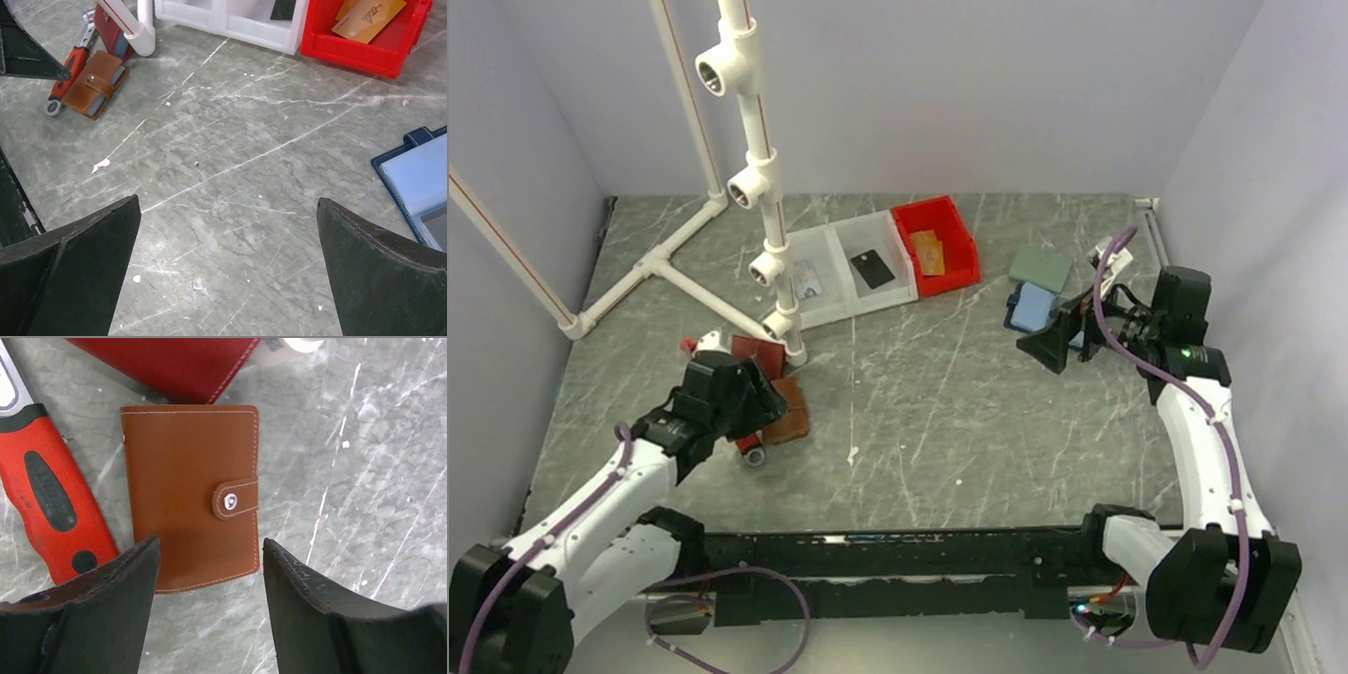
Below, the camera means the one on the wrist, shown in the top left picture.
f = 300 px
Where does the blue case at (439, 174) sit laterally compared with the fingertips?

right by 20.8 cm

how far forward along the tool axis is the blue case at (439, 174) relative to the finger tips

approx. 10.9 cm

